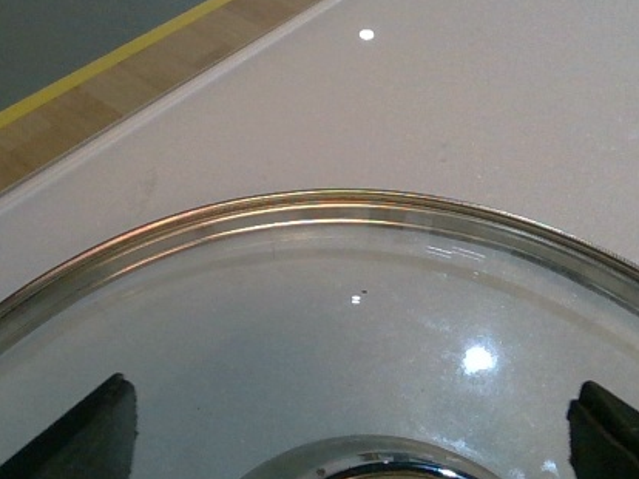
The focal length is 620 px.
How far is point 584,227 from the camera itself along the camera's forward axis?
0.200 metres

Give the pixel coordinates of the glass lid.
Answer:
(312,292)

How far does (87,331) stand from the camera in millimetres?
167

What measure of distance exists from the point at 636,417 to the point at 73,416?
3.18 inches

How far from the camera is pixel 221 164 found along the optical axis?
0.217 metres

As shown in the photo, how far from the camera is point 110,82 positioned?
1574mm

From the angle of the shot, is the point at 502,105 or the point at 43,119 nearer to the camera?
the point at 502,105

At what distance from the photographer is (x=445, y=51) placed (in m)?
0.268

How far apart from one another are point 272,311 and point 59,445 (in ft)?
0.319

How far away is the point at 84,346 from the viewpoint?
6.46 inches

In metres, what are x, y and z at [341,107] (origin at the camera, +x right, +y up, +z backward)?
(0.008, 0.051, -0.242)

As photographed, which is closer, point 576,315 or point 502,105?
point 576,315

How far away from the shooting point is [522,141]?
23.0 cm

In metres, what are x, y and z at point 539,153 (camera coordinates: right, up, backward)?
(0.079, 0.031, -0.226)

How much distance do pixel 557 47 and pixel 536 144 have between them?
0.069 m

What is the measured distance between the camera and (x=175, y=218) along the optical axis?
18.5cm

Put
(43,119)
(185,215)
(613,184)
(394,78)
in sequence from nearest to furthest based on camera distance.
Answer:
(185,215) < (613,184) < (394,78) < (43,119)

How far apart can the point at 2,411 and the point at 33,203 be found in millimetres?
76
